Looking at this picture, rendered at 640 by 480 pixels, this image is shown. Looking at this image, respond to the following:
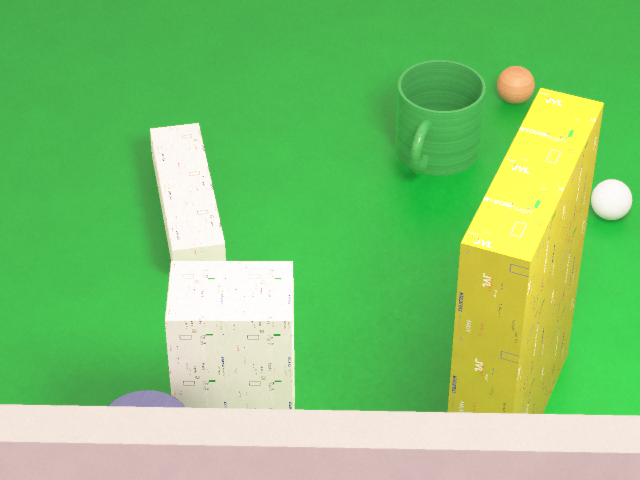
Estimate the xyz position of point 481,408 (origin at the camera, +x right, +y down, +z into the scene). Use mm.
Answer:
(125, 131, 1299)

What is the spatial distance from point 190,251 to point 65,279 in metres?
0.124

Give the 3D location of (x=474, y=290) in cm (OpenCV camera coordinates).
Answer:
(11.3, 3.7, 122.0)

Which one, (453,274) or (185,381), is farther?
(453,274)

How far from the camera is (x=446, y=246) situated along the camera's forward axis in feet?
5.305

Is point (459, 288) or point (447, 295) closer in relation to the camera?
point (459, 288)

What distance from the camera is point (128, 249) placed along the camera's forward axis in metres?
1.614

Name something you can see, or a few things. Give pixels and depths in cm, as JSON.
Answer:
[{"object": "ball", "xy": [515, 84], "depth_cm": 175.5}]

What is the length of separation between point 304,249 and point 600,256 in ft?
0.934

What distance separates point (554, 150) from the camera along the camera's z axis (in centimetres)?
127.2

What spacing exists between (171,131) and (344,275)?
247 mm

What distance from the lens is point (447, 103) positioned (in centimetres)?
173.8

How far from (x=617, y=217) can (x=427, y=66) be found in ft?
0.819

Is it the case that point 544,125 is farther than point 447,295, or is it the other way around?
point 447,295

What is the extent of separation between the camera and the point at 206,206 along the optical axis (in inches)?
63.16

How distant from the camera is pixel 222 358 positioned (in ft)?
4.397

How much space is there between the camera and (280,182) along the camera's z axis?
5.536ft

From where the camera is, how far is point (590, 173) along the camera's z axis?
4.421ft
